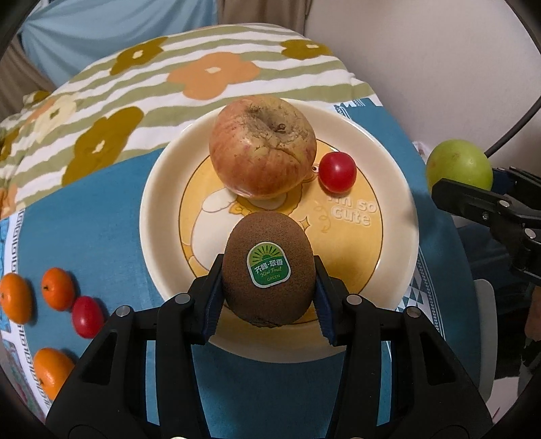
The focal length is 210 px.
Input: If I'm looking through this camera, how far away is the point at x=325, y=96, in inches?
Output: 19.7 inches
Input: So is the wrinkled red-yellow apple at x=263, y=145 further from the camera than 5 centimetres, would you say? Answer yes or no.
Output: Yes
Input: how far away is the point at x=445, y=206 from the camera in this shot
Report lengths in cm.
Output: 8.8 centimetres
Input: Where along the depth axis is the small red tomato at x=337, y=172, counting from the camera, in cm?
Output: 14.8 centimetres
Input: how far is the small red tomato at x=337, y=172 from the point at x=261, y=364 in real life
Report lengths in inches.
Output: 5.9 inches
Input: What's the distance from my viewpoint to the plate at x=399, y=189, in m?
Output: 0.147 metres
